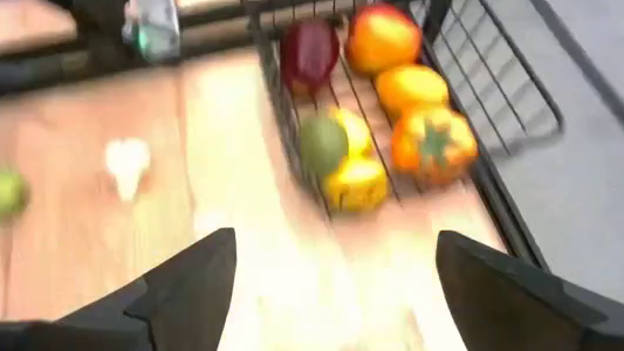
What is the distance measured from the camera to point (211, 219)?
39.3cm

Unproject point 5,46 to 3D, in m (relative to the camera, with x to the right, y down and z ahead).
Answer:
(-0.393, -0.166, 0.472)

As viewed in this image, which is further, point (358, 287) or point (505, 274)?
point (358, 287)

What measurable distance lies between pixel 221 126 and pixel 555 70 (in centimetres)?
164.3

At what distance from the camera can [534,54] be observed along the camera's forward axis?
64.15 inches

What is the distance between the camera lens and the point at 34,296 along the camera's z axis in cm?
35.6

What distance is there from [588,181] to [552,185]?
132 millimetres

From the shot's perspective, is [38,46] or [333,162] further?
[38,46]

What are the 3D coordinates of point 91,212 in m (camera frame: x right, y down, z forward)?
(-0.235, 0.039, 0.395)

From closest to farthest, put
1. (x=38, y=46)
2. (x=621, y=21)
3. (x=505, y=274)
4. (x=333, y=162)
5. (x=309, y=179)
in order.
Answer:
(x=505, y=274) → (x=333, y=162) → (x=309, y=179) → (x=38, y=46) → (x=621, y=21)

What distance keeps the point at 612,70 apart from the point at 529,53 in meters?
0.333

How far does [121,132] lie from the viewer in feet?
1.444

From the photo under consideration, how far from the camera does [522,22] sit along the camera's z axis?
5.622 ft

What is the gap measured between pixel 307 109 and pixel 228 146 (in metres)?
0.102

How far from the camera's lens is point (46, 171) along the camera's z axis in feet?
1.367

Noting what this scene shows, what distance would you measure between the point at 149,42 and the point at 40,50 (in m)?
0.138

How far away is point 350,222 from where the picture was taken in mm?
393

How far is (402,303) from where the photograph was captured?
35.7cm

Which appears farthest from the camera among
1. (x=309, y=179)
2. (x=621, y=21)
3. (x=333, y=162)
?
(x=621, y=21)

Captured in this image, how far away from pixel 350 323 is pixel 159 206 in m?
0.230

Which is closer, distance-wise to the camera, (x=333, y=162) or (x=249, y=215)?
(x=333, y=162)

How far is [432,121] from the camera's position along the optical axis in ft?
1.189

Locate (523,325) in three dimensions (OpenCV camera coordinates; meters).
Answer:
(0.039, 0.028, 0.071)
